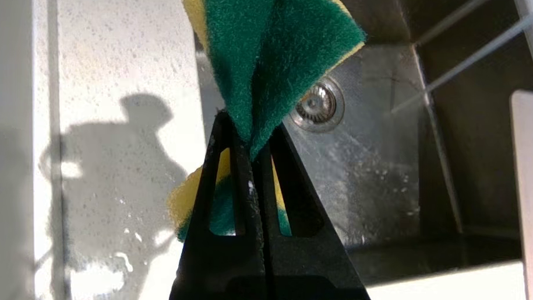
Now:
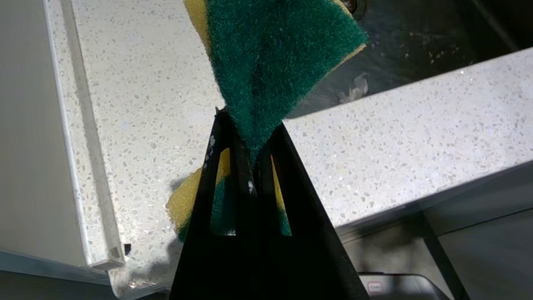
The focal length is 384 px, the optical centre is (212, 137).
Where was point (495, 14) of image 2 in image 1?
[448, 156]
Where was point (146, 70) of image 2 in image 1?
[124, 251]
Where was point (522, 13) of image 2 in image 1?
[468, 170]
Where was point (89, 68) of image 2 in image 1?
[72, 246]
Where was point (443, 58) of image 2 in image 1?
[393, 186]
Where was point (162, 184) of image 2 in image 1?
out of view
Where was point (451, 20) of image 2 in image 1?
[412, 149]
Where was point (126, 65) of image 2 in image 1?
[107, 245]
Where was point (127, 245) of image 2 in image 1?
out of view
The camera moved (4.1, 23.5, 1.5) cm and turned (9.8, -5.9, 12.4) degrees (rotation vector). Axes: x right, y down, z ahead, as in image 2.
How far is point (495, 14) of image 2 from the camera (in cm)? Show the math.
Match in image 1: (448, 156)
Lens distortion: small
With the camera's turn undone = (448, 156) rotated by (-9.8, 5.9, -12.4) degrees = (515, 166)
Parallax in y = 166 − 14 = 152 px
Pixels from centre = 166 − 137 = 29 px
Depth = (focal length × move down − pixels from centre × move ahead) ÷ parallax = (384 × 23.5 − 29 × 1.5) ÷ 152 = (9024 − 43.5) ÷ 152 = 8980.5 ÷ 152 = 59.1 cm
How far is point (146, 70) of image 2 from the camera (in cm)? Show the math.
Match in image 1: (124, 251)
Lens distortion: small
With the camera's turn undone = (124, 251) rotated by (-9.8, 5.9, -12.4) degrees = (195, 338)
Parallax in y = 338 − 70 = 268 px
Pixels from centre = 338 − 137 = 201 px
Depth = (focal length × move down − pixels from centre × move ahead) ÷ parallax = (384 × 23.5 − 201 × 1.5) ÷ 268 = (9024 − 301.5) ÷ 268 = 8722.5 ÷ 268 = 32.5 cm
